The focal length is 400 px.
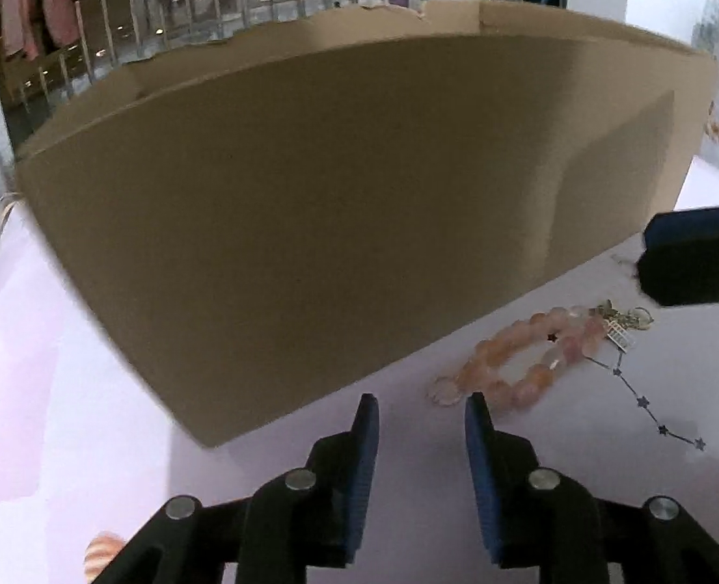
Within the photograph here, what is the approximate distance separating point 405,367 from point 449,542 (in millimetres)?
67

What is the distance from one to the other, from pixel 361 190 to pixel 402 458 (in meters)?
0.084

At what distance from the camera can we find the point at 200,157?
6.9 centimetres

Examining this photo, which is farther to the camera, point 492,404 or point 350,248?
point 492,404

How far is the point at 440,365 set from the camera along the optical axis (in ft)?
0.480

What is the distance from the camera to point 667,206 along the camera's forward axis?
0.192 meters

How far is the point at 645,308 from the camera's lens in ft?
0.503

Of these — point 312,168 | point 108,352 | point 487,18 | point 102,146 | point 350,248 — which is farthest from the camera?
point 487,18

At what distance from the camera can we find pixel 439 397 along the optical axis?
5.33 inches

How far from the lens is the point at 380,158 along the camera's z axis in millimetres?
87

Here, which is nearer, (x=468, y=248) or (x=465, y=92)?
(x=465, y=92)

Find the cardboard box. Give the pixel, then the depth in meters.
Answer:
(354, 207), 0.093 meters

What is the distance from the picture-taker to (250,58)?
23.9cm

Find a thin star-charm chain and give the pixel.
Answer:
[645, 406]

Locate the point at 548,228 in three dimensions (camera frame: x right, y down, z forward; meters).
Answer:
(0.072, -0.025, 0.141)

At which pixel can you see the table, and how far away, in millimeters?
(94, 414), 146 millimeters

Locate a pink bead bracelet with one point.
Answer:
(518, 359)

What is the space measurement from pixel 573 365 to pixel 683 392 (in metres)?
0.052

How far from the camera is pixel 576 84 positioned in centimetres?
9.6

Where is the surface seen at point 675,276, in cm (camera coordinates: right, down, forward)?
(7.7, -0.5, 7.6)

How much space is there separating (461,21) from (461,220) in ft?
0.907
